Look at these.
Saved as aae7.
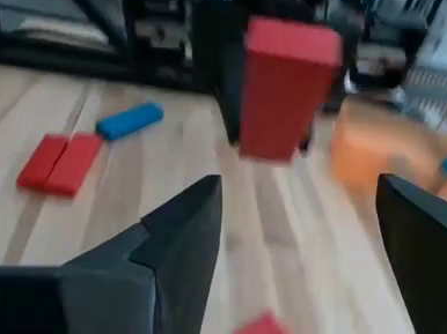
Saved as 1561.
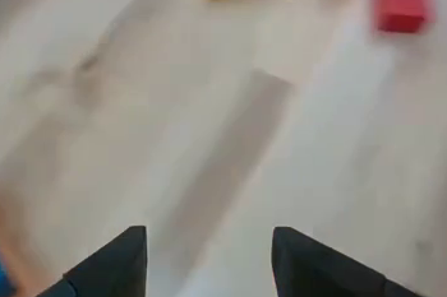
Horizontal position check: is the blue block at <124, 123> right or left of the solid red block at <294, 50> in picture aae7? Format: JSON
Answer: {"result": "left"}
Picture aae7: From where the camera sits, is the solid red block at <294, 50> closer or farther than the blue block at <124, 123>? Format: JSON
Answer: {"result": "closer"}
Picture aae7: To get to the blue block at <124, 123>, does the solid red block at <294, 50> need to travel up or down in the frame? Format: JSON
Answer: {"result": "down"}
